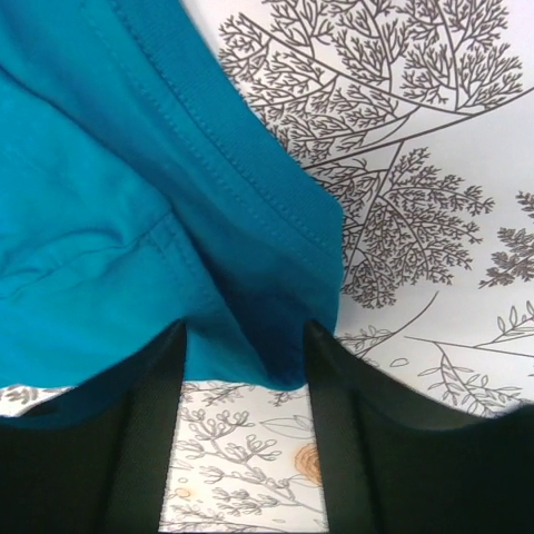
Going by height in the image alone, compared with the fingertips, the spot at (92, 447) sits lower.
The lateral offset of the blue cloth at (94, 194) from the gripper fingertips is 4.6 cm left.
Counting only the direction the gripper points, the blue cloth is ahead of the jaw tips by 2.3 cm.
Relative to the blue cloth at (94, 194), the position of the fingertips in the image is lower.
